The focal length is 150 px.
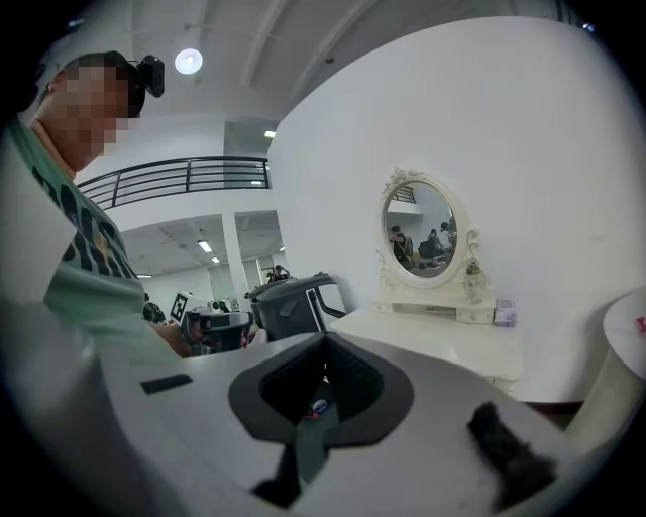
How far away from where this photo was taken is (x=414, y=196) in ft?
2.52

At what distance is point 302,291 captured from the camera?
1.08 metres

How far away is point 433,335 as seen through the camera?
55.4 centimetres

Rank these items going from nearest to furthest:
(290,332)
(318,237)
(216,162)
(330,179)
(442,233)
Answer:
(442,233)
(290,332)
(330,179)
(318,237)
(216,162)

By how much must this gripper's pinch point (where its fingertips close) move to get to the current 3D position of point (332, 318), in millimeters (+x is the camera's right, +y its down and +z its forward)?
(46, 432, 1071)

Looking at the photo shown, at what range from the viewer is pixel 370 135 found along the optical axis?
0.86 m

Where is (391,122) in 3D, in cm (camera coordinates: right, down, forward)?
(38.8, -82.9, 71.9)

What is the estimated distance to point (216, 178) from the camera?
7.905ft

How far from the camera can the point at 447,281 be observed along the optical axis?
677 mm

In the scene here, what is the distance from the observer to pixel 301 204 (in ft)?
6.13

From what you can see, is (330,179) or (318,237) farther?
(318,237)

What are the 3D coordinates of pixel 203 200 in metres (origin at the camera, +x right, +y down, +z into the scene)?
(-2.136, -0.988, 2.121)

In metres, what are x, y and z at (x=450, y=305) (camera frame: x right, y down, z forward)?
(0.574, 0.222, 0.587)

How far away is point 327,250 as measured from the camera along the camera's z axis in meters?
1.57

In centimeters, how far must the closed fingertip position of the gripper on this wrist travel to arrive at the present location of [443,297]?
85.3

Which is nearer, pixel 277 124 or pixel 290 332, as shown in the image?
pixel 290 332

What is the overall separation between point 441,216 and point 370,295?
0.77 metres

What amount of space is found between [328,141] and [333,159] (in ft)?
0.66

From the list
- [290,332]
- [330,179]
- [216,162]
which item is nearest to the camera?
[290,332]

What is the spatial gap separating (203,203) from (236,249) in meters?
1.03

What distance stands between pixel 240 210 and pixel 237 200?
0.21 metres

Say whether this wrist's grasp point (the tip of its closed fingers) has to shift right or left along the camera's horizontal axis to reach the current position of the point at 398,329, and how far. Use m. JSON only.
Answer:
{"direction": "right", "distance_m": 0.369}

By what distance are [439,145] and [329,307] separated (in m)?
1.26

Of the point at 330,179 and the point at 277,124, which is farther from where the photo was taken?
the point at 277,124

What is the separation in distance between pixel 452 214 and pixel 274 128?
469.8 cm

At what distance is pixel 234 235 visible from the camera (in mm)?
2329

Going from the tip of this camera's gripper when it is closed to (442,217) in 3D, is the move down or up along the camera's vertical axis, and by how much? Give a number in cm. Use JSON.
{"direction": "up", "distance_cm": 26.0}
